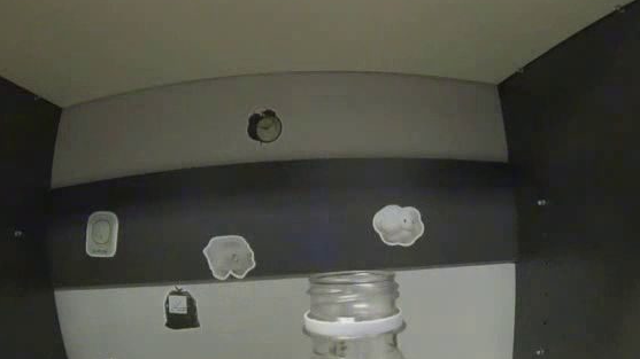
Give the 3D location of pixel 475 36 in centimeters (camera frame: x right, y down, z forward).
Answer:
(12.8, -15.6, 28.8)

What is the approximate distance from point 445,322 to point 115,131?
398mm

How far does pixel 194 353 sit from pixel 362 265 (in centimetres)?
18.4

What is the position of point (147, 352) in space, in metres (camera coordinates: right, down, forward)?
(-0.174, 0.174, 0.289)

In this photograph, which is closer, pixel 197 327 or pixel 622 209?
pixel 622 209

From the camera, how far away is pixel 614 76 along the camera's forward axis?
0.201 m

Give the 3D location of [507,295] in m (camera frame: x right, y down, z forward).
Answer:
(0.185, 0.122, 0.310)

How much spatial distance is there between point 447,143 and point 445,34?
12.6cm

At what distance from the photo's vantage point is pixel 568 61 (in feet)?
0.842

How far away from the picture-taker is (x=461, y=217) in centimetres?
32.9

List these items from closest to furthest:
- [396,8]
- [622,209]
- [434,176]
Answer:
[622,209] < [396,8] < [434,176]

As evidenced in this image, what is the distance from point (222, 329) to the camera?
0.297 meters

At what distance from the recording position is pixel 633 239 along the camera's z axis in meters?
0.178

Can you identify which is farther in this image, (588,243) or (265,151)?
(265,151)

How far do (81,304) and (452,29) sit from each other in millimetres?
450

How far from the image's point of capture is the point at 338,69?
1.207 feet

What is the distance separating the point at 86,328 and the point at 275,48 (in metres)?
0.355

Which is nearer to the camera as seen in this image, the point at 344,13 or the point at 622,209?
the point at 622,209

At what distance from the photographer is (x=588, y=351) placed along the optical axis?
19.5 cm

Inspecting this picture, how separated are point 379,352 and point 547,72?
1.066 ft

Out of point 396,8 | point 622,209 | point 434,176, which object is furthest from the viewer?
point 434,176

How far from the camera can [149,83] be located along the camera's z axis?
35.3 cm

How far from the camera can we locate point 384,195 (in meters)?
0.333
